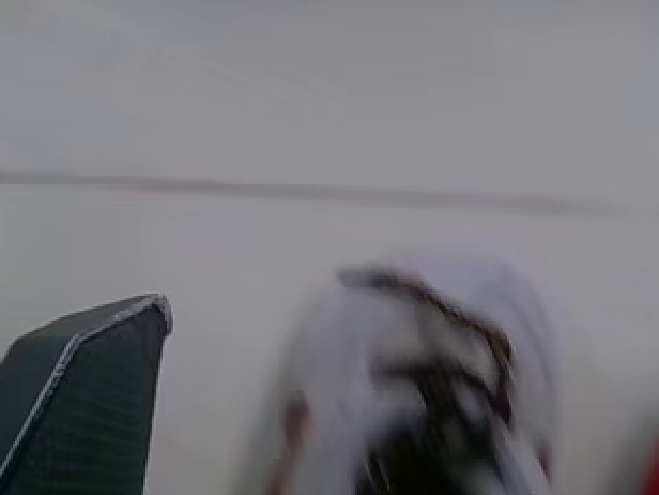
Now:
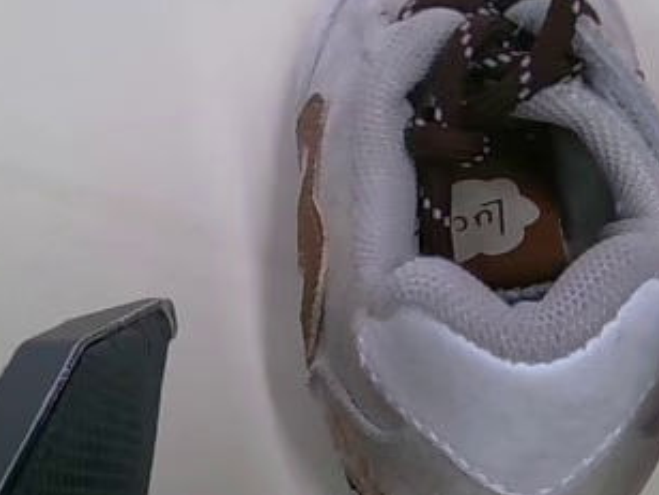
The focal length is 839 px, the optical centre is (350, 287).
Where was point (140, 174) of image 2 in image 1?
hidden
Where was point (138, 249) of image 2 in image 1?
hidden
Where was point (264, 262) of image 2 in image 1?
out of view
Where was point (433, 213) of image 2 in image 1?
out of view
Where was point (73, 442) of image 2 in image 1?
on the gripper
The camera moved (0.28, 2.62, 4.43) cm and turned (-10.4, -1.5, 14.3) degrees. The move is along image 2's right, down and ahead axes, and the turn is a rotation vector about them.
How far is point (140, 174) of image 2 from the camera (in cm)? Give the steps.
Same point in image 1: hidden, so can't triangulate
Estimated depth ≈ 18.2 cm
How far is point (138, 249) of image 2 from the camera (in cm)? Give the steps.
Same point in image 1: hidden, so can't triangulate
Estimated depth ≈ 17.1 cm
